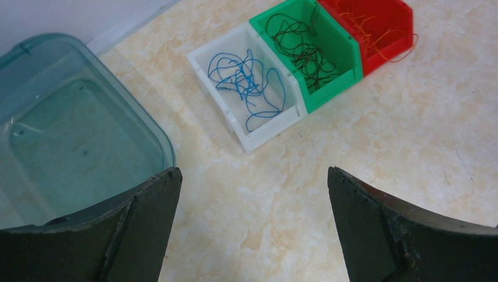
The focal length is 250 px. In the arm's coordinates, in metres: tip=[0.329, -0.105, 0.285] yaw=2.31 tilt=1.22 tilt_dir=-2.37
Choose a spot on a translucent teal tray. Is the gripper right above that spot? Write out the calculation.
Translucent teal tray: pixel (85, 145)
Spot straight below the gripper: (266, 212)
Error right in the picture ≈ -0.316 m
Error up in the picture ≈ 0.111 m
Picture right, in the arm's axes = (cos(yaw), sin(yaw)) = (cos(2.31), sin(2.31)) = (-0.674, 0.739)
Picture up, in the arm's axes = (-sin(yaw), cos(yaw)) = (-0.739, -0.674)
Move = error right × picture right + error up × picture up = -0.316 × (-0.674, 0.739) + 0.111 × (-0.739, -0.674) = (0.131, -0.308) m
Goal = tip + move = (0.329, -0.105) + (0.131, -0.308) = (0.460, -0.413) m
Distance to move = √(0.131² + (-0.308)²) = 0.335 m
Lined up (within 0.02 m)? 0.335 ≥ 0.02, so no
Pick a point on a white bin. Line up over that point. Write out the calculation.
White bin: pixel (242, 39)
Spot straight below the gripper: (266, 212)
Error right in the picture ≈ -0.034 m
Error up in the picture ≈ 0.277 m
Picture right, in the arm's axes = (cos(yaw), sin(yaw)) = (cos(2.31), sin(2.31)) = (-0.674, 0.739)
Picture up, in the arm's axes = (-sin(yaw), cos(yaw)) = (-0.739, -0.674)
Move = error right × picture right + error up × picture up = -0.034 × (-0.674, 0.739) + 0.277 × (-0.739, -0.674) = (-0.182, -0.212) m
Goal = tip + move = (0.329, -0.105) + (-0.182, -0.212) = (0.147, -0.317) m
Distance to move = √((-0.182)² + (-0.212)²) = 0.279 m
Lined up to begin with (within 0.02 m)? 0.279 ≥ 0.02, so no
